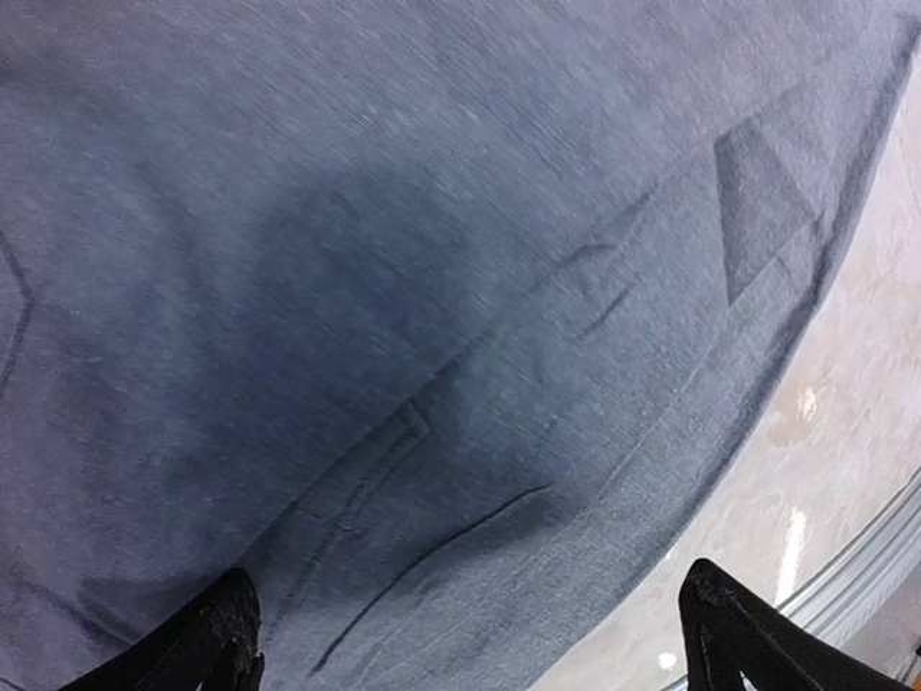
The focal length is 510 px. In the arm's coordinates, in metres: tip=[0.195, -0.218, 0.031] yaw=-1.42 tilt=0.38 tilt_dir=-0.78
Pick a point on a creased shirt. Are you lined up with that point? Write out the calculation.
Creased shirt: pixel (430, 288)
Going straight down, the gripper lands at: (440, 543)
Error right in the image: about 0.001 m
Error up in the image: about 0.060 m
Image right, in the arm's axes = (cos(yaw), sin(yaw)) = (cos(-1.42), sin(-1.42)) = (0.150, -0.989)
Image up, in the arm's axes = (-sin(yaw), cos(yaw)) = (0.989, 0.150)
Move = error right * image right + error up * image up = 0.001 * (0.150, -0.989) + 0.060 * (0.989, 0.150) = (0.059, 0.008) m
New position = tip + move = (0.195, -0.218) + (0.059, 0.008) = (0.254, -0.210) m
Length of the move = sqrt(0.059^2 + 0.008^2) = 0.060 m
Lined up (within 0.02 m)? 0.060 >= 0.02, so no
